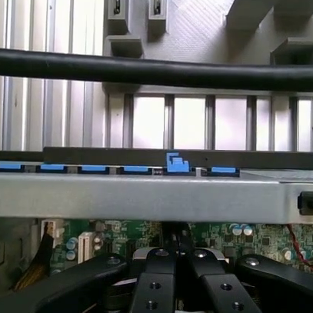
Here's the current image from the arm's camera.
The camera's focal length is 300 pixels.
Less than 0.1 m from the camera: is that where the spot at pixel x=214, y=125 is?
no
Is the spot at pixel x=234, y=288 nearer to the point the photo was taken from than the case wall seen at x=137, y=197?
yes
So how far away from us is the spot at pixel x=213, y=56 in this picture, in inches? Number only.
11.2
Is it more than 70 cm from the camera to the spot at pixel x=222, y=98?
no
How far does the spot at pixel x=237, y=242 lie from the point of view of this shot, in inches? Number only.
10.6
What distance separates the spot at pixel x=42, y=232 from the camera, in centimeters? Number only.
25.1
